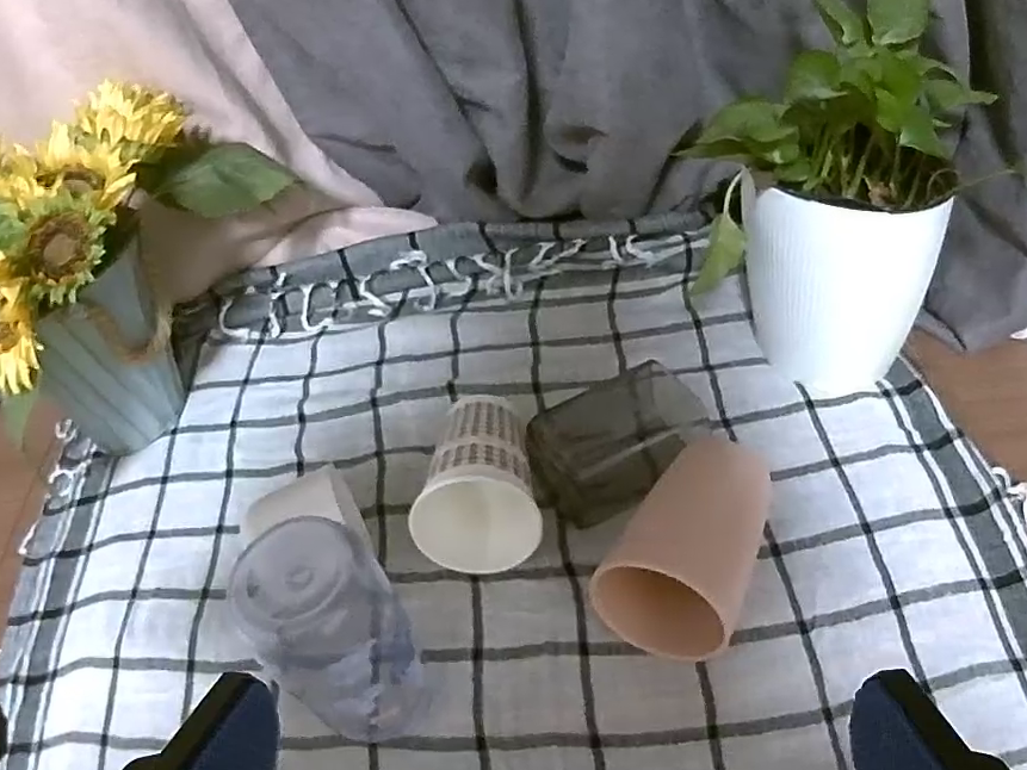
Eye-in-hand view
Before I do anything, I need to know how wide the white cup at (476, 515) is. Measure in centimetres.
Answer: Somewhere near 6 centimetres.
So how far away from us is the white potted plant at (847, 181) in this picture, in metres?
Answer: Approximately 0.41 metres.
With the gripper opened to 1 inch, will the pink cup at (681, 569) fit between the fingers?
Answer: no
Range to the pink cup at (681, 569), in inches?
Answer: About 13 inches from the camera.
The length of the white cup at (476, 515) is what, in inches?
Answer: Probably 4 inches.
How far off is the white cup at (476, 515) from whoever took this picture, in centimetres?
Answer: Looks like 40 centimetres.
